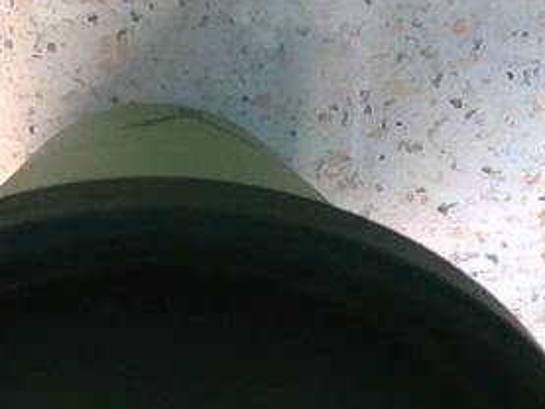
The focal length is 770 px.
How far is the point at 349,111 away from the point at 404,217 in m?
0.028

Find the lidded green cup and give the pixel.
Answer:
(162, 164)

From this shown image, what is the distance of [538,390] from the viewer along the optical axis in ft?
0.229

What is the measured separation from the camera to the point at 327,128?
0.562ft

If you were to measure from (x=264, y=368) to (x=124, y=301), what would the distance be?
12mm

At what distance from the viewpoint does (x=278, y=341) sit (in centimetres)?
6.2

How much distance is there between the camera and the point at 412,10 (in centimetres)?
16.5

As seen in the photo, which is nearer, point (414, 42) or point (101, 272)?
point (101, 272)

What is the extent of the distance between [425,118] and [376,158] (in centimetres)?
1.3

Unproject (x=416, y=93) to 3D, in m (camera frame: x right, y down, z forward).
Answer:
(0.030, -0.024, 0.172)

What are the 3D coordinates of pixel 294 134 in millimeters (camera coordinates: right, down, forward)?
(4, -15, 171)

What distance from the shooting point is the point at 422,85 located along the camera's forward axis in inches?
6.74

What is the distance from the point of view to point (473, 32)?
169mm

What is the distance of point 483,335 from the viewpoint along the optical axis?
67 millimetres

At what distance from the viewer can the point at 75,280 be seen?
63mm

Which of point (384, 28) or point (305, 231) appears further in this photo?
point (384, 28)

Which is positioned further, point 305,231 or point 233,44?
point 233,44

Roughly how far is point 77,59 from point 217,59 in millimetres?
30
